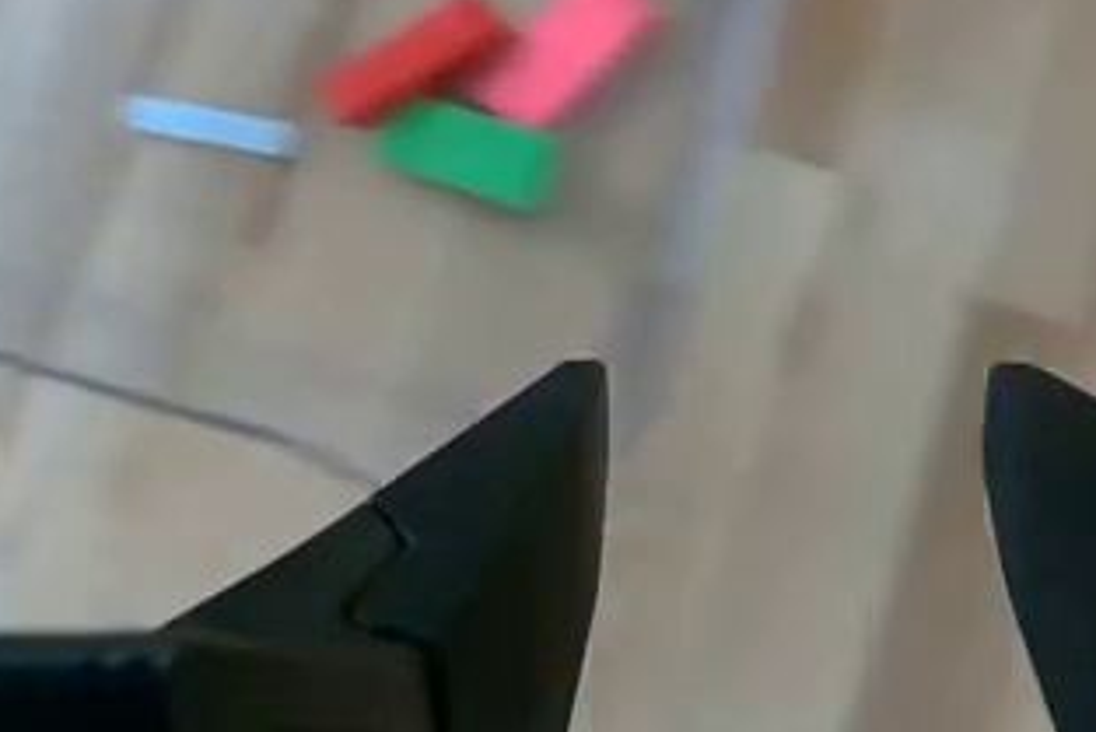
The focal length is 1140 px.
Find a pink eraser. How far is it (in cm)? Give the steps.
Pixel: (583, 36)
Opposite edges: (533, 19), (595, 86)
Apparent span = sqrt((595 - 533)**2 + (86 - 19)**2) = 91 px
True span ~ 2.4 cm
Depth = focal length * true span / apparent span = 1140 * 2.4 / 91 = 30.1 cm
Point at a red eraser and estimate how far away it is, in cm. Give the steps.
Pixel: (460, 33)
Opposite edges: (331, 110), (494, 14)
Apparent span = sqrt((494 - 331)**2 + (110 - 14)**2) = 189 px
True span ~ 4.7 cm
Depth = focal length * true span / apparent span = 1140 * 4.7 / 189 = 28.3 cm
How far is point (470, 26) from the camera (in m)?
0.289
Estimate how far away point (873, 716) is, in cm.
27.7
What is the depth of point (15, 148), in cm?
29.3
